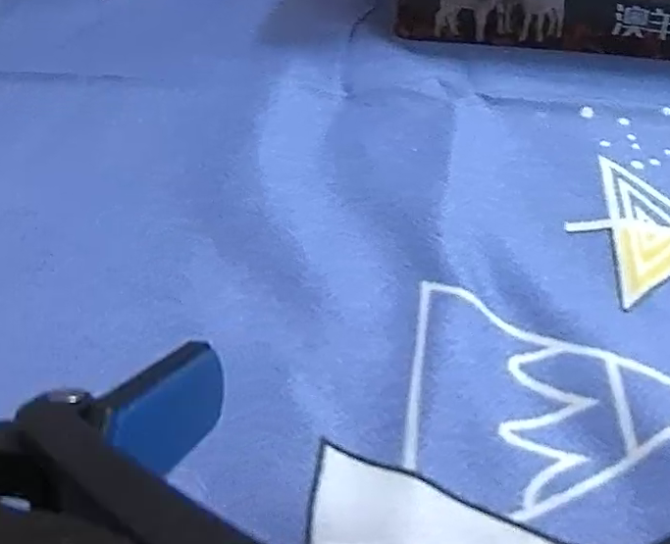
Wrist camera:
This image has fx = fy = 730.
estimated depth of point (341, 406) (inches) ... 8
point (567, 410) depth (from camera) (inches) ... 7
depth to point (342, 534) (inches) ... 7
proximity winner point (349, 387) vs point (200, 107) ... point (349, 387)
straight-line distance point (565, 64) to point (200, 107) (inches) ... 6
